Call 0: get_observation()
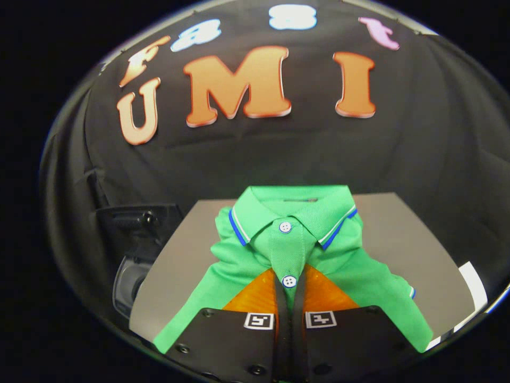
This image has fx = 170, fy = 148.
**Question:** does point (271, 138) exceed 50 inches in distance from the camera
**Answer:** no

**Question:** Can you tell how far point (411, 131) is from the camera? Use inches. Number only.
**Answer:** 16.4

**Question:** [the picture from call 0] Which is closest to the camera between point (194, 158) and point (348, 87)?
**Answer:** point (348, 87)

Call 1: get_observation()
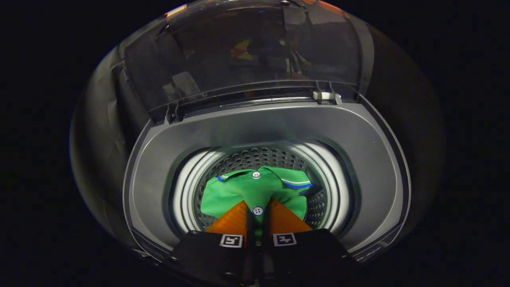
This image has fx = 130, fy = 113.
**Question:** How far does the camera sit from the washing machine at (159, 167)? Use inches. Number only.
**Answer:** 6.5

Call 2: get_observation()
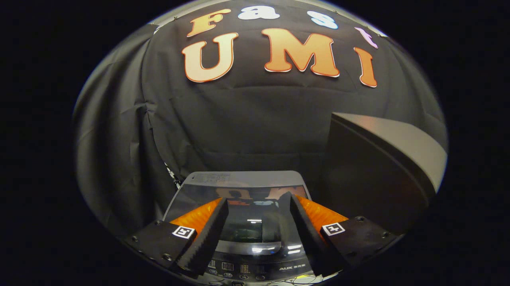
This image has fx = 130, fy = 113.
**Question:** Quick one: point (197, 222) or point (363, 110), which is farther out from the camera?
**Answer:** point (363, 110)

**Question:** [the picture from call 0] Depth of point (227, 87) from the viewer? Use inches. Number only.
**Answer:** 18.3

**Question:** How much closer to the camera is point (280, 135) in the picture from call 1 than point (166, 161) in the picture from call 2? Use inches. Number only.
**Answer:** 19.8

